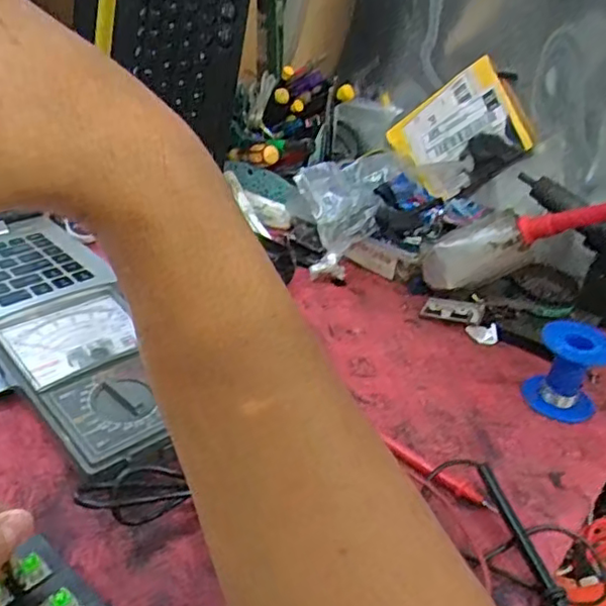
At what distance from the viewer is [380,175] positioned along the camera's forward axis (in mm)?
689

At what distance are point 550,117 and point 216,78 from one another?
33.3cm

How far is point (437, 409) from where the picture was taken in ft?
1.595

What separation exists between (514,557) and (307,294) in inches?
12.19

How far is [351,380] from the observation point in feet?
1.657

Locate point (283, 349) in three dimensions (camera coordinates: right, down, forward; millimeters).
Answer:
(-6, 14, 193)

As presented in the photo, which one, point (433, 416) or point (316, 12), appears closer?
point (433, 416)

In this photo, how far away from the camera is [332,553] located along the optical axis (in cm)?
20.6

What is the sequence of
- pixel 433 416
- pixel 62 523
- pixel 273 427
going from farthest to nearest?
pixel 433 416, pixel 62 523, pixel 273 427

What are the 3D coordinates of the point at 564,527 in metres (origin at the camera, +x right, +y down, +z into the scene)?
(0.163, 0.140, 0.403)

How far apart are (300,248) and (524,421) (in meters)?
0.287

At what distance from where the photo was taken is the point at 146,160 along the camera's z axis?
0.164 m

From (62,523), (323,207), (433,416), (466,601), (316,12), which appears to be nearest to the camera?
(466,601)

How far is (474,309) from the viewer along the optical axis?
1.883ft

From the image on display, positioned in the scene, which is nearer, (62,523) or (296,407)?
(296,407)

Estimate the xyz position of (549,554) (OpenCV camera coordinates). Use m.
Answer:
(0.144, 0.147, 0.378)

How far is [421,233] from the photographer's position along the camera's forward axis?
63.9cm

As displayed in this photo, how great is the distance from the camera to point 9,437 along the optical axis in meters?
0.422

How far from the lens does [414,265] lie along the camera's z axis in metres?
0.632

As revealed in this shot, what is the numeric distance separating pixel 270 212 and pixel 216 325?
20.90 inches

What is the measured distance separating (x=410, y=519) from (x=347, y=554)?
1.15 inches

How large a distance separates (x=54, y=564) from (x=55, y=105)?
0.807 feet

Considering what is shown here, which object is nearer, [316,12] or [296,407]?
[296,407]
